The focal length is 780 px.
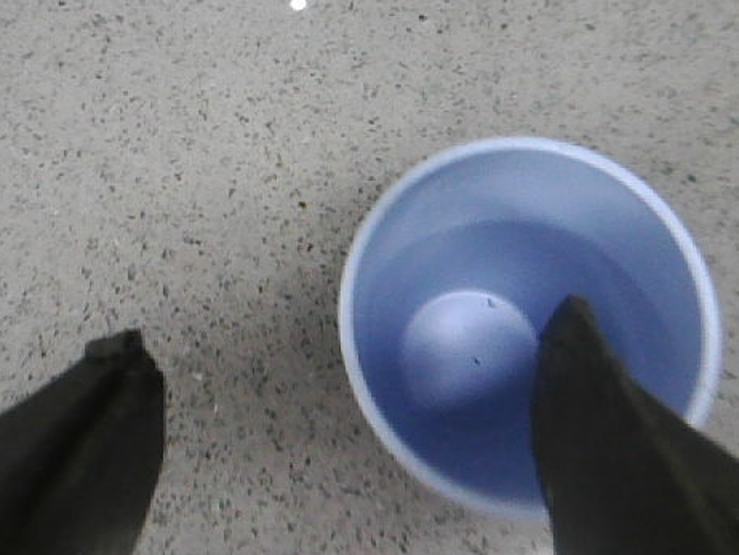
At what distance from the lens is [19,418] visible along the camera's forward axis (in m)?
0.09

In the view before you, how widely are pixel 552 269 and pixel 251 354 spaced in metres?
0.11

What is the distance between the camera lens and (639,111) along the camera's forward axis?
0.29m

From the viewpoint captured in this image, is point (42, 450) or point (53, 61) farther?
point (53, 61)

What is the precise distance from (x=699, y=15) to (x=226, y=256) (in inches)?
7.92

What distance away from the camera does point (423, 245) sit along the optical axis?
22.4cm

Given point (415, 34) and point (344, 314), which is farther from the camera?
point (415, 34)

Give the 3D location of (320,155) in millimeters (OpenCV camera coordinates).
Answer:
(-18, -45, 287)

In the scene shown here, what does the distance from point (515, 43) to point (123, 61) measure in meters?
0.15

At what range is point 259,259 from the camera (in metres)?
0.28

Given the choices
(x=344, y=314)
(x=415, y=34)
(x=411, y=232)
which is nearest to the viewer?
(x=344, y=314)

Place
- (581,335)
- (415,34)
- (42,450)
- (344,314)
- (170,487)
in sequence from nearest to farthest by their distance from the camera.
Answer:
1. (42,450)
2. (581,335)
3. (344,314)
4. (170,487)
5. (415,34)

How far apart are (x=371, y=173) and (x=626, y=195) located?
0.13 metres

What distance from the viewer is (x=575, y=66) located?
0.961 feet

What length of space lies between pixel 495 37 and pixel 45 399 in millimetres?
248

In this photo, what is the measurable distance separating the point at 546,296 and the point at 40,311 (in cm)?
17.3

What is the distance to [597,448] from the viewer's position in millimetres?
96

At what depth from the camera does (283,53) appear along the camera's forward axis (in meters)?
0.30

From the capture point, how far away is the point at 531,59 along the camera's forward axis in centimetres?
29.4

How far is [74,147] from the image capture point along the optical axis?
29.0 centimetres

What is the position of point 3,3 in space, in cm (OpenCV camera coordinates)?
(-14.5, -10.8, 30.5)

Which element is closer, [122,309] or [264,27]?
[122,309]

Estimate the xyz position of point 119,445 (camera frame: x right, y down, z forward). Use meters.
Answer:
(-0.029, 0.019, 0.093)
